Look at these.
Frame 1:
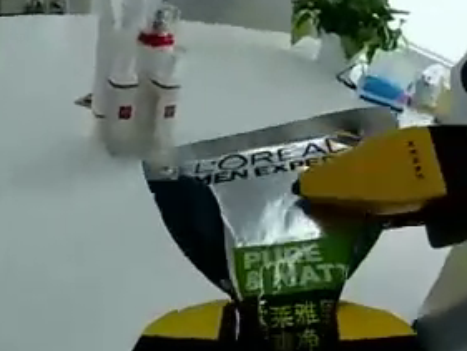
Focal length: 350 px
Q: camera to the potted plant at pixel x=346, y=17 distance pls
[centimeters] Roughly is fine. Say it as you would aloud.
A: One hundred centimetres
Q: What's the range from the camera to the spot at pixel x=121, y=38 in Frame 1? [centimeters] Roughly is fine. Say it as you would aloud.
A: Thirty-three centimetres
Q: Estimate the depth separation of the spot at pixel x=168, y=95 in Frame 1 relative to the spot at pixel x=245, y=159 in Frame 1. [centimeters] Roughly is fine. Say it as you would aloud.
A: Twenty-four centimetres
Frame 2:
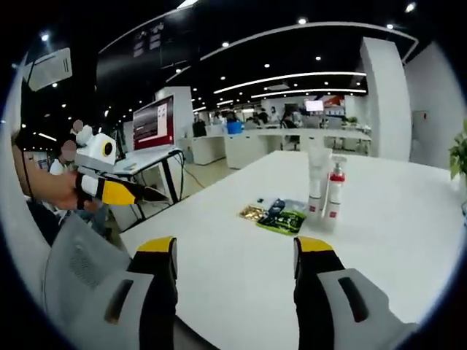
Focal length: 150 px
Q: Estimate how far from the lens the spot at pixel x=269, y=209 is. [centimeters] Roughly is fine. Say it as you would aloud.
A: Forty-four centimetres
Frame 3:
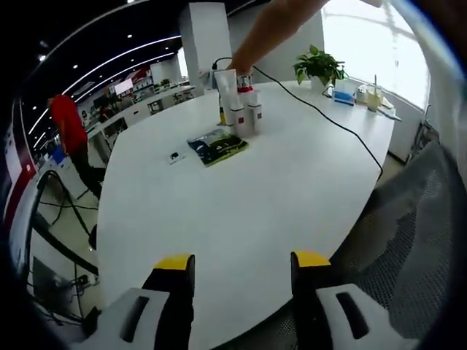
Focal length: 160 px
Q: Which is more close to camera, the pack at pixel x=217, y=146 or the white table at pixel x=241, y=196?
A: The white table
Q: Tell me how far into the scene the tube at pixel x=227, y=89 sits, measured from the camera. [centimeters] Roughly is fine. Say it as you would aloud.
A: Thirty-three centimetres
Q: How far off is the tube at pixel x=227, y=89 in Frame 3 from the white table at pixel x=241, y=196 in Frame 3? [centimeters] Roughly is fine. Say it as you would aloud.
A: Twenty-seven centimetres
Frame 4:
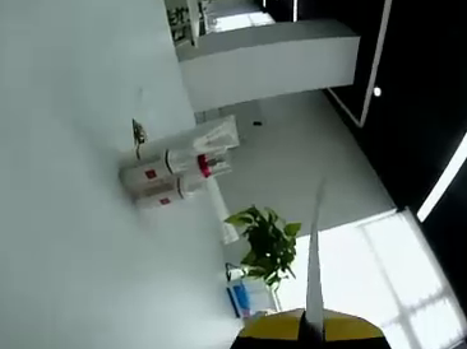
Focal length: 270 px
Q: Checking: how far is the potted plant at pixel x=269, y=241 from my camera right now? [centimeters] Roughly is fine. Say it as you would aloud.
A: One hundred twenty centimetres
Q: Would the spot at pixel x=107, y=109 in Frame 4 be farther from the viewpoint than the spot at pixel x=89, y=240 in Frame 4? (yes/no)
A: Yes
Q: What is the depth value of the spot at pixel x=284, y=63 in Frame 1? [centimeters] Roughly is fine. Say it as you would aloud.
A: One hundred one centimetres
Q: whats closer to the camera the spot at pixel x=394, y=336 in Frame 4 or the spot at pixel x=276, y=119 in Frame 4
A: The spot at pixel x=394, y=336 in Frame 4
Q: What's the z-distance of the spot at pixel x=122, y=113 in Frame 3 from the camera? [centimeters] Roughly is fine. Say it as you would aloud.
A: One hundred sixty-one centimetres
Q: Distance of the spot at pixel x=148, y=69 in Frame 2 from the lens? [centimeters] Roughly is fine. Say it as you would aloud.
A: Two hundred sixty-two centimetres
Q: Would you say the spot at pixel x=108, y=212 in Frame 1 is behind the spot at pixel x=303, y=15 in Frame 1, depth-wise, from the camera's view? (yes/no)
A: No
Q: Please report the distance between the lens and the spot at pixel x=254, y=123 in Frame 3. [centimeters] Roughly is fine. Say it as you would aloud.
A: Thirty-eight centimetres
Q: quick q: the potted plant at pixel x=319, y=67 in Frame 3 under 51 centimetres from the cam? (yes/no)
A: No
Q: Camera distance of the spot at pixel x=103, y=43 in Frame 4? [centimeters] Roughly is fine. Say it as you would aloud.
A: Thirty-six centimetres
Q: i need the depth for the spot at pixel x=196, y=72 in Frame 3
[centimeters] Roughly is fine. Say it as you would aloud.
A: Two hundred twelve centimetres
